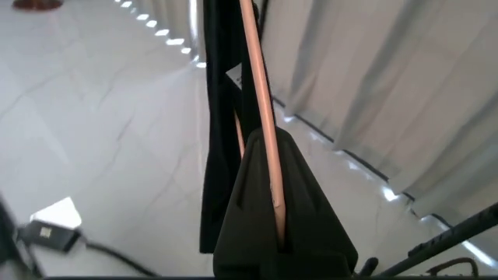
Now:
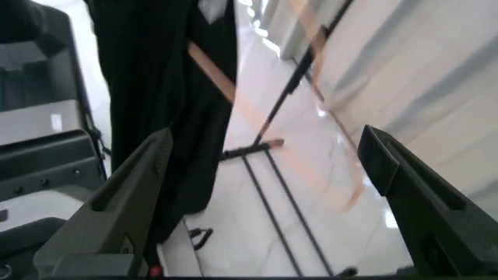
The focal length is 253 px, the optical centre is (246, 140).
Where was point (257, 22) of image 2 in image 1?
[197, 57]
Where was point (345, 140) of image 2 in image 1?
[318, 135]
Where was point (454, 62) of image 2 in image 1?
[381, 35]
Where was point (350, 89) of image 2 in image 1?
[304, 88]
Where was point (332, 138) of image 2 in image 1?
[307, 138]
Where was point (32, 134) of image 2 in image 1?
out of view
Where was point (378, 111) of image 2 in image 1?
[336, 99]
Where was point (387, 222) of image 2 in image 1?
[387, 197]
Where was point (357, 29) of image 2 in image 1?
[287, 34]
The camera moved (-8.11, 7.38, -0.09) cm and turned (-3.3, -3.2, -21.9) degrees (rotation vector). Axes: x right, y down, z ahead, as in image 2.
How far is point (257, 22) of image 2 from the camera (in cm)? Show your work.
Match in image 1: (197, 57)
Lens distortion: small
Corrected for the turn = (197, 57) rotated by (3.3, 3.2, 21.9) degrees = (248, 31)
Shift in x = 248 − 257 = -9 px, too small to triangulate
Estimated depth ≈ 202.0 cm
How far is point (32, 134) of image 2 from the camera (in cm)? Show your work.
Match in image 1: out of view, so can't triangulate
Estimated depth ≈ 29.9 cm
